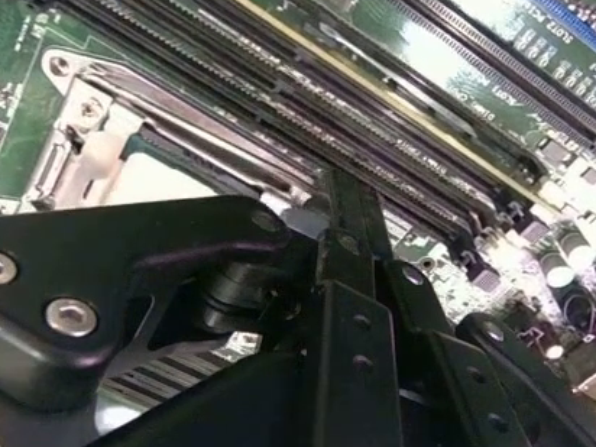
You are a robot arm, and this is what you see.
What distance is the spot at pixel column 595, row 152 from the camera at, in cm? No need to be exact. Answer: 16 cm, roughly.
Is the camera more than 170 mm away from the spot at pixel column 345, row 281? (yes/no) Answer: no
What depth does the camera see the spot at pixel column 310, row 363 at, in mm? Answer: Depth: 82 mm.
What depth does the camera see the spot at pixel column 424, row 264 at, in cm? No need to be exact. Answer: About 19 cm from the camera.
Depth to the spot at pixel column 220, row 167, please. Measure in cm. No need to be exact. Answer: 17 cm from the camera.
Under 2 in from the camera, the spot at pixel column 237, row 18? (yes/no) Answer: no
